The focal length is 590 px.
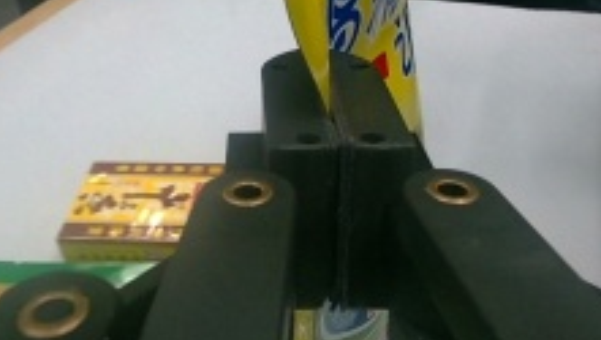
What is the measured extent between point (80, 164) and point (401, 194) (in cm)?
33.9

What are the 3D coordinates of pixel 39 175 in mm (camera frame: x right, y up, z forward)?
(-167, -3, 371)

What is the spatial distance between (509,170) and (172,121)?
0.224m

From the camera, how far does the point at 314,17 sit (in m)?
0.096

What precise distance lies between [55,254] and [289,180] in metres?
0.273

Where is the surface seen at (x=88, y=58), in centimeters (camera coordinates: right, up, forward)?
(-17.8, 9.3, 48.2)

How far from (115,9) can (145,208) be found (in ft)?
1.021

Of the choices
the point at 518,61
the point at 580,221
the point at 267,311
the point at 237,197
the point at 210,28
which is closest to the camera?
the point at 267,311

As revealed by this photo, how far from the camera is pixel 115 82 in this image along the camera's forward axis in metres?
0.451

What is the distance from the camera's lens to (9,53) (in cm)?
49.6

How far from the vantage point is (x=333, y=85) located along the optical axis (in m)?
0.103

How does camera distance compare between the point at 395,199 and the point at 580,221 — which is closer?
the point at 395,199

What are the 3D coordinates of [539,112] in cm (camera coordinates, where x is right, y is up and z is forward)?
(16.1, 3.9, 40.4)

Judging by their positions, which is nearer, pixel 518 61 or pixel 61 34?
pixel 518 61

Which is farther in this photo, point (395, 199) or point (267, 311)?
point (395, 199)

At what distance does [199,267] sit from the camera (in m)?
0.065

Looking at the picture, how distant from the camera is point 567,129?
1.277ft

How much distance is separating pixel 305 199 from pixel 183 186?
0.802 ft

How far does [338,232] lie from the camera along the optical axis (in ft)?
0.297

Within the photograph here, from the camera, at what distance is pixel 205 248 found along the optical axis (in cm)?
6.8

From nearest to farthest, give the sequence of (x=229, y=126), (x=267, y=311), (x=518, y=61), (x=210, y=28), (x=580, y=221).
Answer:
(x=267, y=311) < (x=580, y=221) < (x=229, y=126) < (x=518, y=61) < (x=210, y=28)

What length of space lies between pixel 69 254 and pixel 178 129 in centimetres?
12.6

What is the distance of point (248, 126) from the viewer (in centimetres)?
40.2
